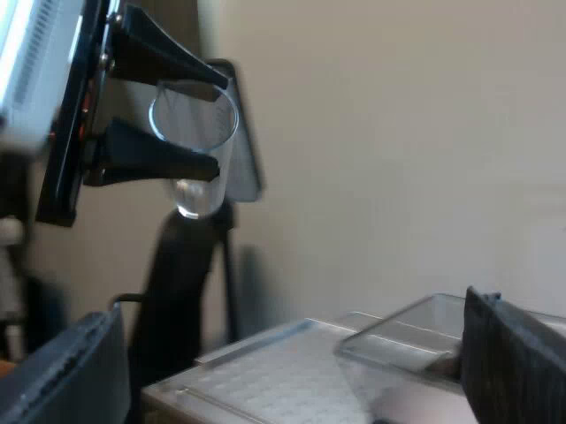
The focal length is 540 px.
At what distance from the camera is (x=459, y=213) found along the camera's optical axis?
1.247 meters

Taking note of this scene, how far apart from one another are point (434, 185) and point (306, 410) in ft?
3.214

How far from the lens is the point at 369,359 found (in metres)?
0.353

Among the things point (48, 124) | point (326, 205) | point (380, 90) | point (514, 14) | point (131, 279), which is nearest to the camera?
point (48, 124)

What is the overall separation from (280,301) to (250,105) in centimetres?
61.0

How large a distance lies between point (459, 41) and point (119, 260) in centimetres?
145.6

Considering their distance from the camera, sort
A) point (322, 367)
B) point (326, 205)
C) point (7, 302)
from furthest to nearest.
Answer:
point (7, 302) → point (326, 205) → point (322, 367)

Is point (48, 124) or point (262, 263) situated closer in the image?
point (48, 124)

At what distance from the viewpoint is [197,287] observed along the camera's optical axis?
1248 millimetres

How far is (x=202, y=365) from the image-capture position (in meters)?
0.444

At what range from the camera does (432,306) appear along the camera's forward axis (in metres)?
0.488

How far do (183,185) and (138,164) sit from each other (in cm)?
7.6

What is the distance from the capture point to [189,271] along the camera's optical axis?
4.026 feet

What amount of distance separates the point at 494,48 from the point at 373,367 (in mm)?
978

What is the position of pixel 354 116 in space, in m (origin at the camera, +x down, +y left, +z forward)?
(-0.272, -0.163, 1.392)

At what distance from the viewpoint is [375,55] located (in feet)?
4.335

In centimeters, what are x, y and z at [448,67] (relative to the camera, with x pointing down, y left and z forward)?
(-34.2, -35.0, 120.6)

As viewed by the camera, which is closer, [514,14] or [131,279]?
[514,14]

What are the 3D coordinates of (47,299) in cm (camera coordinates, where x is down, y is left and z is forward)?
(35.9, 111.3, 249.2)

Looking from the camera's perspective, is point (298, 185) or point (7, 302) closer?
point (298, 185)

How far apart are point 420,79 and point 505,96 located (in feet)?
0.662

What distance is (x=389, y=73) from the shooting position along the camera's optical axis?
1305mm

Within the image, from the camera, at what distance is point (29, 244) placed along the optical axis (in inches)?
97.47
